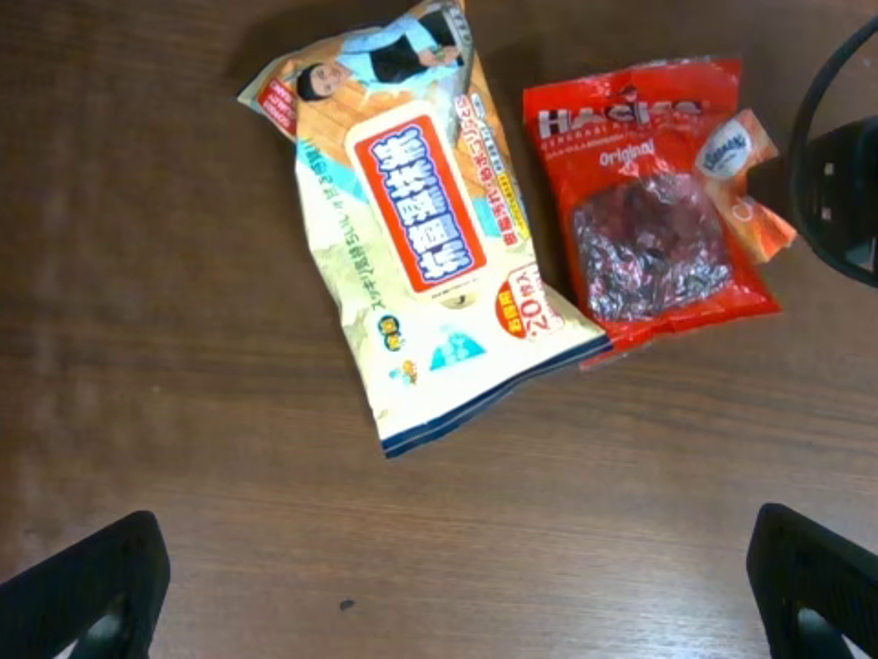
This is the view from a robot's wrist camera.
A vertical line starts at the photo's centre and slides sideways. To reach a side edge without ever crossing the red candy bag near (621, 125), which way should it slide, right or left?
Left
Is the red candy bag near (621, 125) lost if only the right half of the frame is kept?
No
